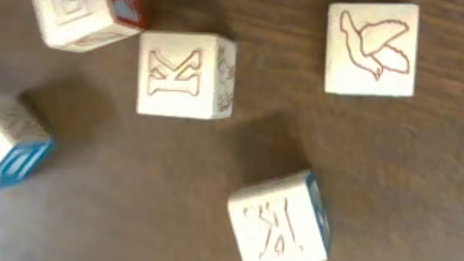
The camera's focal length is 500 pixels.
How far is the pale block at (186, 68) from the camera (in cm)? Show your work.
Actual span ≈ 3.0 cm
Edge pixels: (185, 116), (188, 34)
Apparent span = √((188 - 185)² + (116 - 34)²) = 82 px
Depth = focal length · actual span / apparent span = 500 · 3.0 / 82 = 18.3 cm
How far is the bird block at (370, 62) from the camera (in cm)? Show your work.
Actual span ≈ 3.0 cm
Edge pixels: (369, 95), (374, 5)
Apparent span = √((374 - 369)² + (95 - 5)²) = 90 px
Depth = focal length · actual span / apparent span = 500 · 3.0 / 90 = 16.7 cm
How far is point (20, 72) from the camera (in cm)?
23.4
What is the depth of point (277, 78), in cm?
20.6
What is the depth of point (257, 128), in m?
0.209
